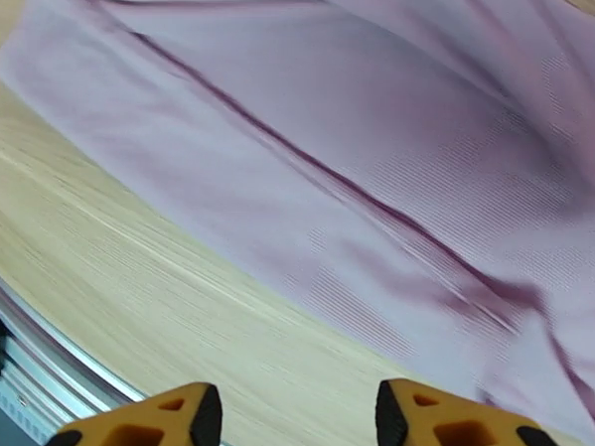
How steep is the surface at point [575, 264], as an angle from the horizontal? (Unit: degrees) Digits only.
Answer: 0
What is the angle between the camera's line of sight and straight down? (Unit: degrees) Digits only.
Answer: 15
